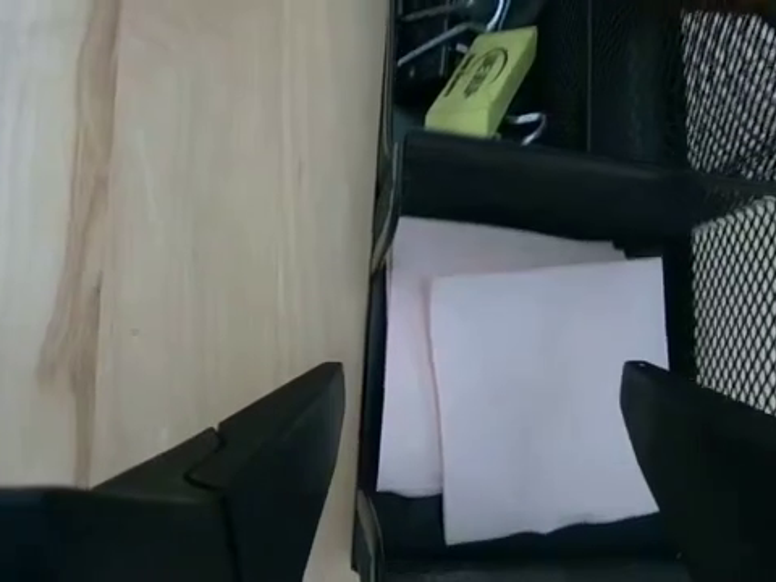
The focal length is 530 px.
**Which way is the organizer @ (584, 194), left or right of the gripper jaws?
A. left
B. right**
B.

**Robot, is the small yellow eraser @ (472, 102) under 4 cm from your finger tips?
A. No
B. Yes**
A.

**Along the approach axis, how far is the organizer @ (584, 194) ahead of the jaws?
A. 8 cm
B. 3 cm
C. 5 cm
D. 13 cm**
C.

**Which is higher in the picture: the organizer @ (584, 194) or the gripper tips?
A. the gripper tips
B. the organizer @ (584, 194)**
B.

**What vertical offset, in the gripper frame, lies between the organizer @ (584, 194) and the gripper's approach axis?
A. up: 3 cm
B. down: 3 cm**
A.

